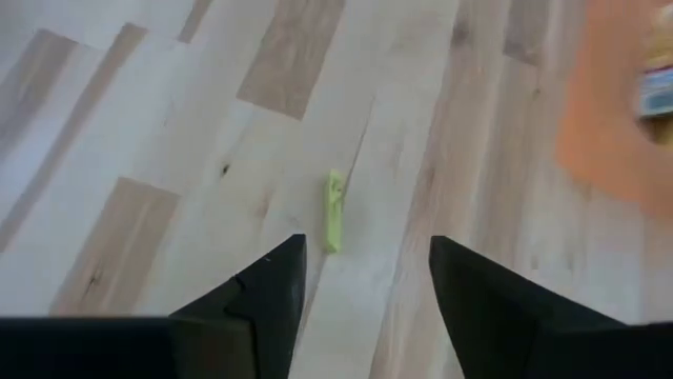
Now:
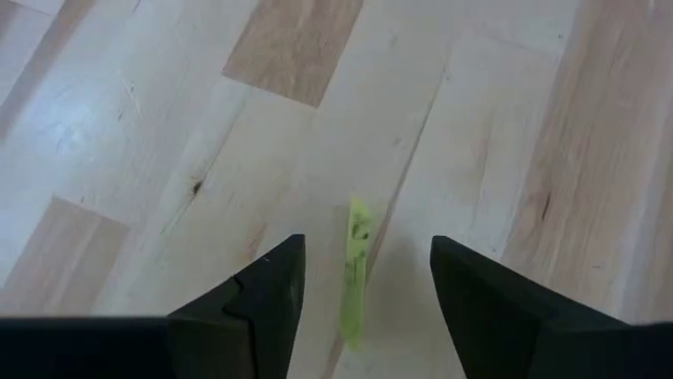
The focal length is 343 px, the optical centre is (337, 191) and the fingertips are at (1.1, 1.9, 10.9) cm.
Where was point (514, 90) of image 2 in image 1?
[414, 110]
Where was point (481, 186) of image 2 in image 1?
[398, 165]
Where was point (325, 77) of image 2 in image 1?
[304, 102]
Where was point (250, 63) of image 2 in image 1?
[255, 91]
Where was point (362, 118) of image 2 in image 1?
[329, 126]
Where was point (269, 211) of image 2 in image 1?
[275, 181]
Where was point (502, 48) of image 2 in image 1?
[406, 87]
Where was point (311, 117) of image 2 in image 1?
[297, 126]
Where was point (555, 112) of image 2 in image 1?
[435, 123]
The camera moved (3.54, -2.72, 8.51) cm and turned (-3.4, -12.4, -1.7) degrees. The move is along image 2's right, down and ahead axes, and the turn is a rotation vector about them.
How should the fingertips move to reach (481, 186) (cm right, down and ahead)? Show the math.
In image 1: (398, 165)
Lens distortion: small
Without the rotation = (398, 165) rotated by (3.4, 12.4, 1.7) degrees = (481, 145)
Parallax in y = 145 - 186 = -41 px
Pixels from centre = 145 - 191 = -46 px
Depth = (focal length · move down - pixels from centre · move ahead) / parallax = (343 · (-2.72) - (-46) · 8.51) / (-41) = (-932.96 - (-391.46)) / (-41) = -541.5 / (-41) = 13.2 cm
Right of the camera = (x - centre x) · depth / focal length = (481 - 337) · 13.2 / 343 = 5.5 cm
Down from the camera = (y - centre y) · depth / focal length = (186 - 191) · 13.2 / 343 = -0.2 cm
Offset = (right, down, depth) - fingertips = (5.5, -0.2, 13.2) - (1.1, 1.9, 10.9) = (4.4, -2.1, 2.3) cm
Between the fingers? no
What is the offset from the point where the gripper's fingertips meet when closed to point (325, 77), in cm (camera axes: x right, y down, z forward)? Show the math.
In image 1: (304, 102)
Lens distortion: small
Without the rotation = (304, 102) rotated by (3.4, 12.4, 1.7) degrees = (382, 80)
Parallax in x = 382 - 325 = 57 px
Pixels from centre = 382 - 337 = 45 px
Depth = (focal length · move right - pixels from centre · move ahead) / parallax = (343 · 3.54 - 45 · 8.51) / 57 = (1214.22 - 382.95) / 57 = 831.27 / 57 = 14.6 cm
Right of the camera = (x - centre x) · depth / focal length = (325 - 337) · 14.6 / 343 = -0.5 cm
Down from the camera = (y - centre y) · depth / focal length = (77 - 191) · 14.6 / 343 = -4.9 cm
Offset = (right, down, depth) - fingertips = (-0.5, -4.9, 14.6) - (1.1, 1.9, 10.9) = (-1.6, -6.8, 3.7) cm
Between the fingers? no
